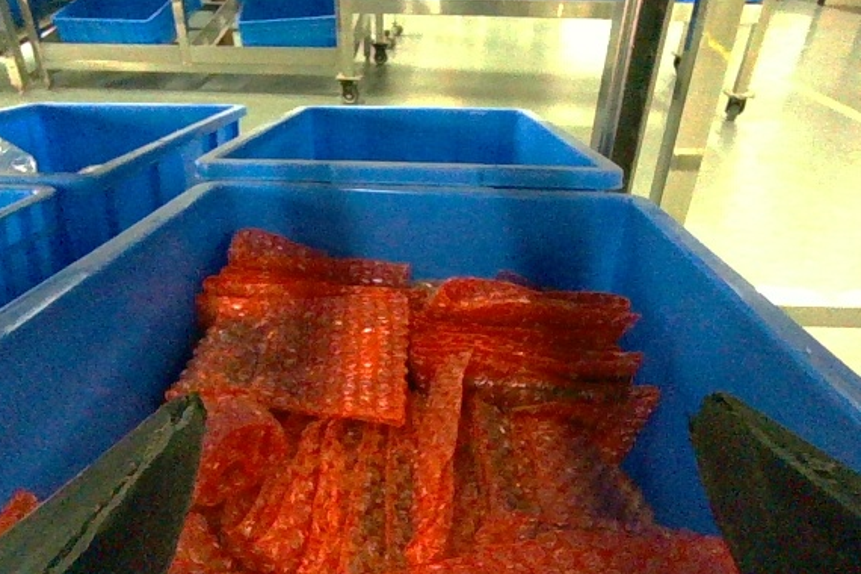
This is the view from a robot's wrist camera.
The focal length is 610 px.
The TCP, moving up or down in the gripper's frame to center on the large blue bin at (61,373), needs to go 4.5in down.
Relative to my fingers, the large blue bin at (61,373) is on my left.
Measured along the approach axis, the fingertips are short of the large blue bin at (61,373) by 5.7in.
